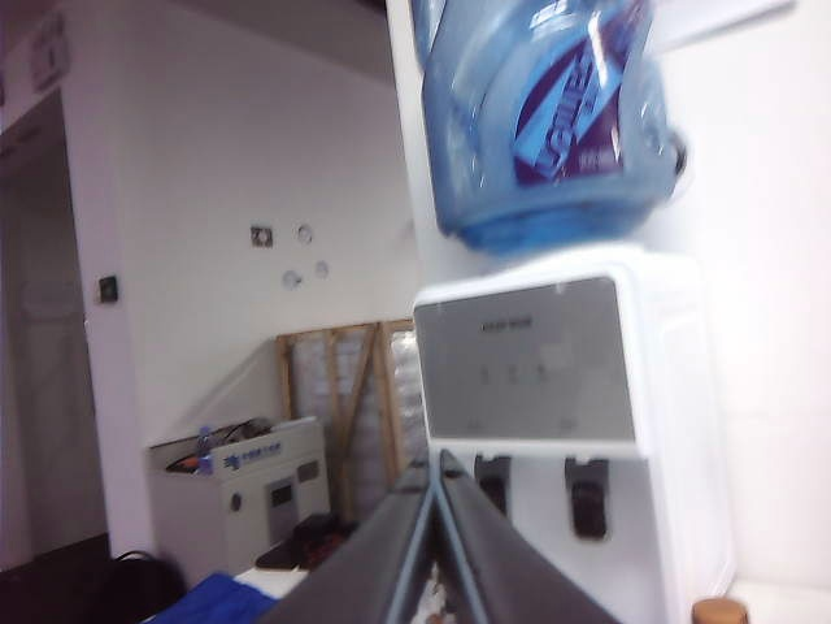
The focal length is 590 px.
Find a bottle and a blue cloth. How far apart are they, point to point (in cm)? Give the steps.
Bottle: at (552, 150), depth ≈ 58.2 cm
Blue cloth: at (217, 601), depth ≈ 82.1 cm
Gap across the image ≈ 69.4 cm
Depth gap = 82.1 − 58.2 = 23.9 cm
Distance = √(gap across the image² + depth gap²) = √(69.4² + 23.9²) = 73.4 cm
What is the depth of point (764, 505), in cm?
70.1
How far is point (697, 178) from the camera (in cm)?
72.5
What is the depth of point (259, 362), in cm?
260.0
